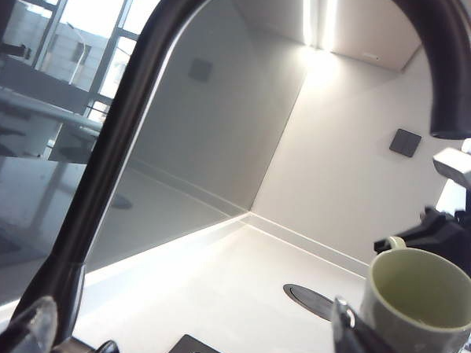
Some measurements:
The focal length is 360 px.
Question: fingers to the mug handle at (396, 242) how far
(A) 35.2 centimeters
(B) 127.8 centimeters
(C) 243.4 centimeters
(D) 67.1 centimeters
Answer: (A)

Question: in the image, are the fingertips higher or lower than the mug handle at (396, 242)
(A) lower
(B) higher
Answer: (A)

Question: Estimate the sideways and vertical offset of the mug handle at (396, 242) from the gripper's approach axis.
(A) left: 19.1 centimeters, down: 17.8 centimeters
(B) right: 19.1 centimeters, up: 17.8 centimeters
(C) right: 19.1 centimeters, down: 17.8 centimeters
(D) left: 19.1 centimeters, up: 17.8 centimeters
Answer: (C)

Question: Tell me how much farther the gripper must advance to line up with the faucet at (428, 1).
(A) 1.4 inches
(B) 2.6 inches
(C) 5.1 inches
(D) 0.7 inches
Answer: (C)

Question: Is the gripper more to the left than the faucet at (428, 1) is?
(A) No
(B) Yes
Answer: (B)

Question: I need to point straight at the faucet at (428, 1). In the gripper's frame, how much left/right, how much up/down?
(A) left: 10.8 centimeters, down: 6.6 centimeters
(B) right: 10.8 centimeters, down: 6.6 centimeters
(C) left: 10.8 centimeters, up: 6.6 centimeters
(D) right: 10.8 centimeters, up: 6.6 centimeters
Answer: (D)

